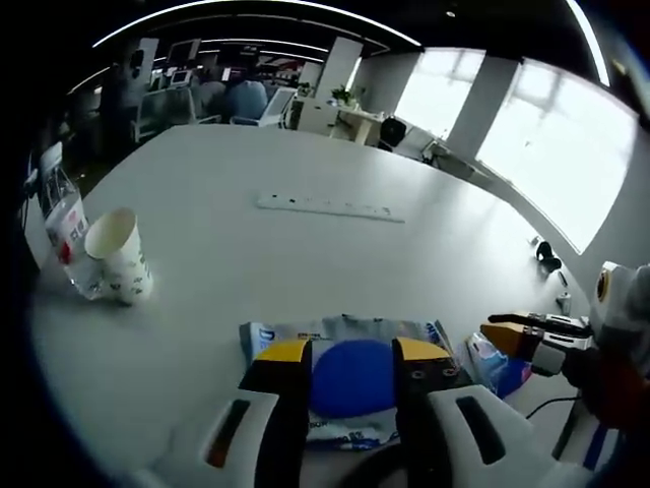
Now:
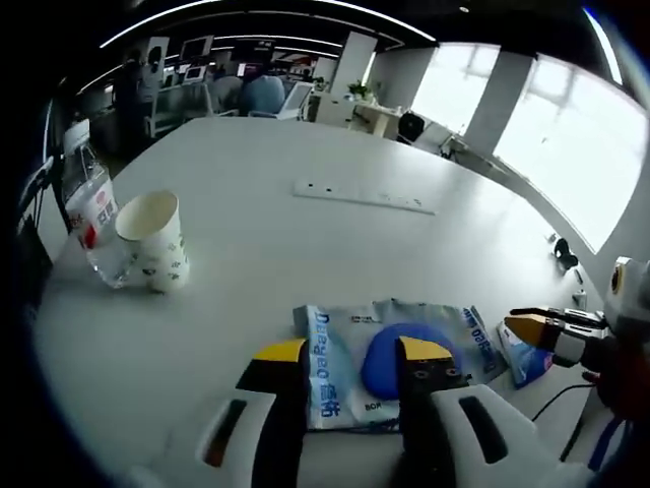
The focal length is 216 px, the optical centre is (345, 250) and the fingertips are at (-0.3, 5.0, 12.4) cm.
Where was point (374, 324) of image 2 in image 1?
[323, 341]
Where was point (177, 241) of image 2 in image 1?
[137, 258]
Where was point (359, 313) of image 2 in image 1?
[306, 330]
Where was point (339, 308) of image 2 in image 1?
[286, 324]
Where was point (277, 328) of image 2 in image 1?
[227, 343]
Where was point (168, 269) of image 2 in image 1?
[131, 285]
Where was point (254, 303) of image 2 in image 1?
[208, 318]
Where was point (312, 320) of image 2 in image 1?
[255, 337]
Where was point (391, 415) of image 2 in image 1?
[338, 434]
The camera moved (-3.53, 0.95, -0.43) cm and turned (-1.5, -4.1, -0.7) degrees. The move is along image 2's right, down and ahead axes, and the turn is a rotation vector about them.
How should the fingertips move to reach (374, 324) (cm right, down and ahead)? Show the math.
Same point in image 1: (323, 341)
Lens distortion: too large to triangulate
Estimated depth ≈ 19.5 cm
Right of the camera ≈ 2.7 cm
Down from the camera ≈ 7.1 cm
Offset = (right, down, depth) - fingertips = (2.7, 7.1, 19.5) - (-0.3, 5.0, 12.4) = (3.0, 2.1, 7.1) cm
Between the fingers? no
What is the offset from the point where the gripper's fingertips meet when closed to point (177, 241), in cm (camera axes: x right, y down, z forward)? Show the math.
Same point in image 1: (137, 258)
Lens distortion: too large to triangulate
Estimated depth ≈ 14.5 cm
Right of the camera ≈ -14.6 cm
Down from the camera ≈ -0.8 cm
Offset = (right, down, depth) - fingertips = (-14.6, -0.8, 14.5) - (-0.3, 5.0, 12.4) = (-14.3, -5.8, 2.1) cm
Between the fingers? no
